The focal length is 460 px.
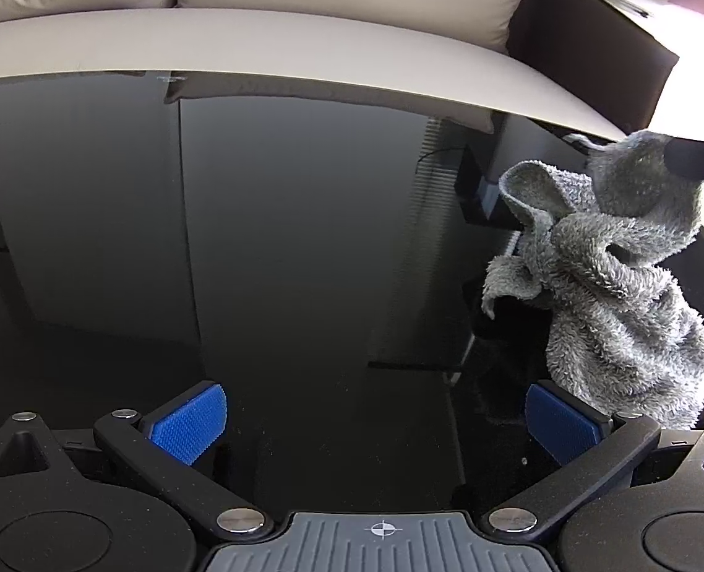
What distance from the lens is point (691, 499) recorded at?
0.054 m

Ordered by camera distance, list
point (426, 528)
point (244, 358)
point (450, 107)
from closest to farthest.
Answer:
1. point (426, 528)
2. point (244, 358)
3. point (450, 107)

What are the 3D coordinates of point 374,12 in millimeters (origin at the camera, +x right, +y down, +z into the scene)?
(50, -707, 1048)

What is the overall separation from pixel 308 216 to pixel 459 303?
0.349ft

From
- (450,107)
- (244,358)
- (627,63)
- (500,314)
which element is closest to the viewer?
(244,358)

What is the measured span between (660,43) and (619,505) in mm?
956

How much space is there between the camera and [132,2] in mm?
962

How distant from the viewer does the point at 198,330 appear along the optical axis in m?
0.203

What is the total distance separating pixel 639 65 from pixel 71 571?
40.86 inches

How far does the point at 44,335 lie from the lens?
0.610 feet

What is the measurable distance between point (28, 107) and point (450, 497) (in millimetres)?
516

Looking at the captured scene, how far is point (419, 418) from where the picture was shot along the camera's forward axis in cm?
18.6

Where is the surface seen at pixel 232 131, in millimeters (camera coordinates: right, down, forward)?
(-100, -127, 359)

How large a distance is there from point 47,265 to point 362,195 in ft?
0.674

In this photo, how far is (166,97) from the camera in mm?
407

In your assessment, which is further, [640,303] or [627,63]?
[627,63]

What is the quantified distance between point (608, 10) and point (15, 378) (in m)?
1.185

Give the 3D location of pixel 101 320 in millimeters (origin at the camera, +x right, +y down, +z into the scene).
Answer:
(-121, 17, 199)

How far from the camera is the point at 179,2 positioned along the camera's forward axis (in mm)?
1060

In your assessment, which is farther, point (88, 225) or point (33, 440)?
point (88, 225)

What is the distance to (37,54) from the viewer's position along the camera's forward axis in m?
0.614

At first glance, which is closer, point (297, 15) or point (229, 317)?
point (229, 317)

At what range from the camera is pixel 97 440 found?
8.9 cm
